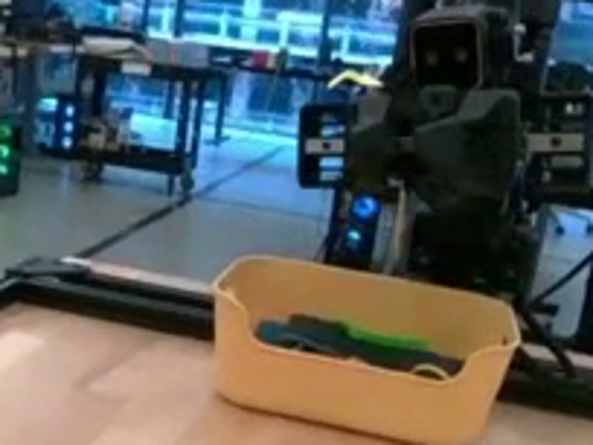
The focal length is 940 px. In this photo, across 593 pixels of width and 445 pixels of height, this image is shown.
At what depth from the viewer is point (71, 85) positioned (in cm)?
526.1

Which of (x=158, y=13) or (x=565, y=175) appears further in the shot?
(x=158, y=13)

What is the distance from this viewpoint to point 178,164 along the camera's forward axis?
16.729ft

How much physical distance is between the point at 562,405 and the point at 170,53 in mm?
4496

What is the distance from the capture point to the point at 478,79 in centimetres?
61.2

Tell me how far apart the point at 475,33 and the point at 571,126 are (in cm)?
8.0

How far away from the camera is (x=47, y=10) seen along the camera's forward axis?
511.6cm

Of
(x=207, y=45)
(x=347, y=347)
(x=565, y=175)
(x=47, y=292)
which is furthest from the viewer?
(x=207, y=45)

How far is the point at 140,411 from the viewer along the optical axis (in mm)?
602

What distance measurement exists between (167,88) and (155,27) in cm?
33.1

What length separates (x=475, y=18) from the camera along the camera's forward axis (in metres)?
0.61

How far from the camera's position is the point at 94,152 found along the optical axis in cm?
519.5

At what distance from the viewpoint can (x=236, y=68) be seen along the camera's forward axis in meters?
5.05

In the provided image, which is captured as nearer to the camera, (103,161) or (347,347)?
(347,347)

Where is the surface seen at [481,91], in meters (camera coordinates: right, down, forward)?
(0.105, -0.075, 0.589)

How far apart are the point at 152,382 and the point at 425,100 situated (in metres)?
0.26

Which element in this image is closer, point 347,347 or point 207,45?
point 347,347

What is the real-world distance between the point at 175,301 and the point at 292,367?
22.1 cm

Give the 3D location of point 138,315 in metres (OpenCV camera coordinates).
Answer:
(-0.134, 0.078, 0.780)

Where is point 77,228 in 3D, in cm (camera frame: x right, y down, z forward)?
(-105.6, 2.4, 444.3)

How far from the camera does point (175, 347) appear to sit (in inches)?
29.17

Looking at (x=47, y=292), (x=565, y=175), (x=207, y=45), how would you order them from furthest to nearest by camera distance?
(x=207, y=45) > (x=47, y=292) > (x=565, y=175)
